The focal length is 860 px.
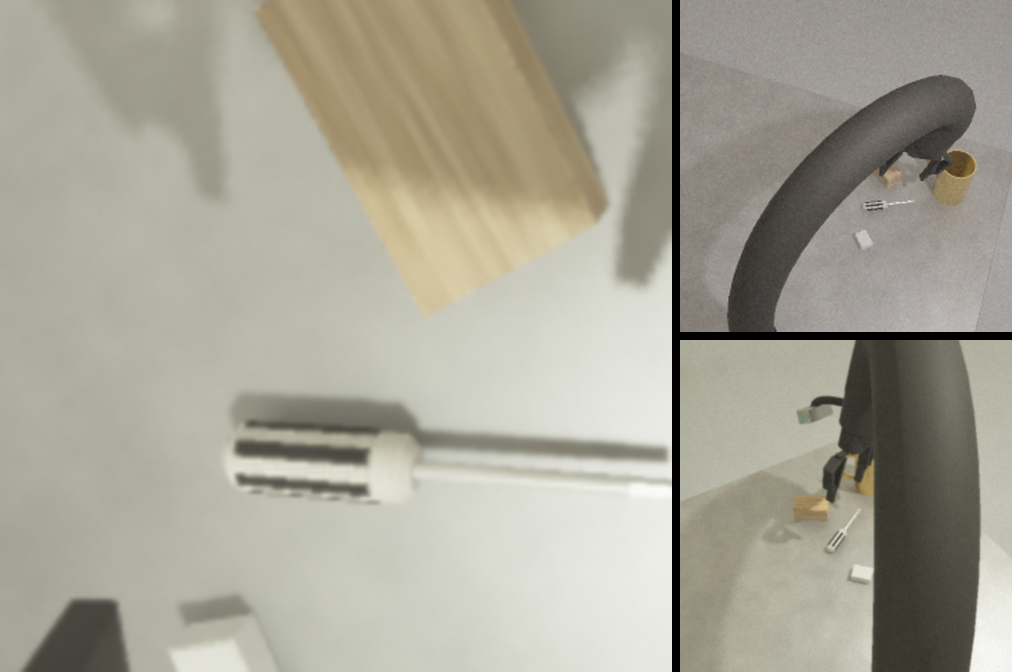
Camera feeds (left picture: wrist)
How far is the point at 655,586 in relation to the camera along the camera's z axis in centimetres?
21.2

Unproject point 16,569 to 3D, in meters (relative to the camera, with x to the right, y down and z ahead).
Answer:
(-0.110, 0.081, 0.294)

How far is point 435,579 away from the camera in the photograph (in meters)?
0.235

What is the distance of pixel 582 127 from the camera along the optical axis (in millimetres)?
193

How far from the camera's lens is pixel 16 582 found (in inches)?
11.67

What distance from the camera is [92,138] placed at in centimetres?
23.9

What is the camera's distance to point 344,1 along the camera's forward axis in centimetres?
17.2

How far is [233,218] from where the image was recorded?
0.230 m

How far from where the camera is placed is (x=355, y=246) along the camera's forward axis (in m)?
0.220

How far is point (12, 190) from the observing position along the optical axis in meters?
0.253
